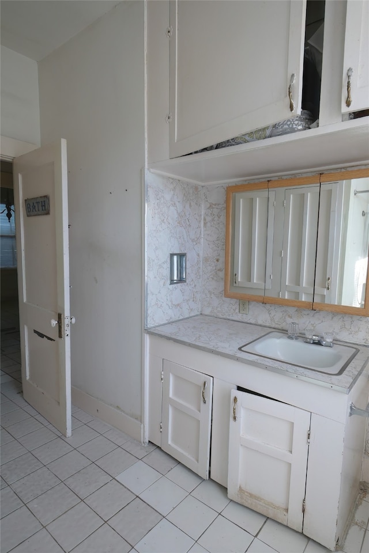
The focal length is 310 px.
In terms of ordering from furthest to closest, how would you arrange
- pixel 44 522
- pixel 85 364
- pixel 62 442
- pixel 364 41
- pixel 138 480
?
pixel 85 364, pixel 62 442, pixel 138 480, pixel 44 522, pixel 364 41

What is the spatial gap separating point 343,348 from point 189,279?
3.50ft

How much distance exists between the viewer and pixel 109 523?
1.43 m

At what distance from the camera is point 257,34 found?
48.2 inches

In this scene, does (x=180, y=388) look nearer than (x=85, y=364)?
Yes

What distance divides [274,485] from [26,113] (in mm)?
2951

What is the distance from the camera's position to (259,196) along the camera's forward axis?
75.0 inches

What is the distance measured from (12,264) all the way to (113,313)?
3.81 meters

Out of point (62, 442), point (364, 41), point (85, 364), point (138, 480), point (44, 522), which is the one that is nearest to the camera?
point (364, 41)

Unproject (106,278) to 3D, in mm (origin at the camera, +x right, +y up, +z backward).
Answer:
(-540, -14, -2143)

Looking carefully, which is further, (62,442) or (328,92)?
(62,442)

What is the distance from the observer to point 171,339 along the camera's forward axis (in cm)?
177

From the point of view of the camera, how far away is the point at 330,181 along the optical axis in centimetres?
164

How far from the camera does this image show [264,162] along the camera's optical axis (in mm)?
1617

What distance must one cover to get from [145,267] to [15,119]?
161 centimetres

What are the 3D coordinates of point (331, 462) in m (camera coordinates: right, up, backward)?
(0.59, -0.75, -1.23)

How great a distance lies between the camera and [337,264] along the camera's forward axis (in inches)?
64.8

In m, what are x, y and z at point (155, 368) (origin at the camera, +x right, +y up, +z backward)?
(-0.18, -0.58, -1.91)

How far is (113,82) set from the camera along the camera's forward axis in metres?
1.94

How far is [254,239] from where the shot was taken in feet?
6.40

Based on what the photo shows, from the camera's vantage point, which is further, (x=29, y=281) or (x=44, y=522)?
(x=29, y=281)

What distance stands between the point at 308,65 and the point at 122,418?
226 cm

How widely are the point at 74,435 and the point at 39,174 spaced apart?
5.94 feet
